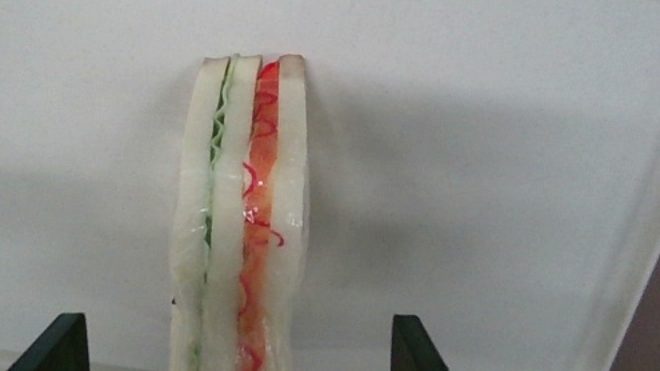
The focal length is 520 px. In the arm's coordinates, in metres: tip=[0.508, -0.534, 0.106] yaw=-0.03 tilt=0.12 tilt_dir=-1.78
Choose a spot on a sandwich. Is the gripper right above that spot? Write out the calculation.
Sandwich: at (239, 244)
Where the gripper would land: (247, 295)
Error right in the picture ≈ -0.003 m
Error up in the picture ≈ 0.015 m
Picture right, in the arm's axes = (cos(yaw), sin(yaw)) = (cos(-0.03), sin(-0.03)) = (1.000, -0.030)
Picture up, in the arm's axes = (-sin(yaw), cos(yaw)) = (0.030, 1.000)
Move = error right * picture right + error up * picture up = -0.003 * (1.000, -0.030) + 0.015 * (0.030, 1.000) = (-0.003, 0.015) m
Goal = tip + move = (0.508, -0.534) + (-0.003, 0.015) = (0.505, -0.519) m
Length of the move = sqrt((-0.003)^2 + 0.015^2) = 0.015 m
Lined up (within 0.02 m)? 0.015 < 0.02, so yes
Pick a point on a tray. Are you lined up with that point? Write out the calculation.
Tray: at (27, 30)
Where the gripper would land: (247, 295)
Error right in the picture ≈ -0.106 m
Error up in the picture ≈ 0.088 m
Picture right, in the arm's axes = (cos(yaw), sin(yaw)) = (cos(-0.03), sin(-0.03)) = (1.000, -0.030)
Picture up, in the arm's axes = (-sin(yaw), cos(yaw)) = (0.030, 1.000)
Move = error right * picture right + error up * picture up = -0.106 * (1.000, -0.030) + 0.088 * (0.030, 1.000) = (-0.103, 0.091) m
Goal = tip + move = (0.508, -0.534) + (-0.103, 0.091) = (0.405, -0.443) m
Length of the move = sqrt((-0.103)^2 + 0.091^2) = 0.137 m
Lined up (within 0.02 m)? 0.137 >= 0.02, so no
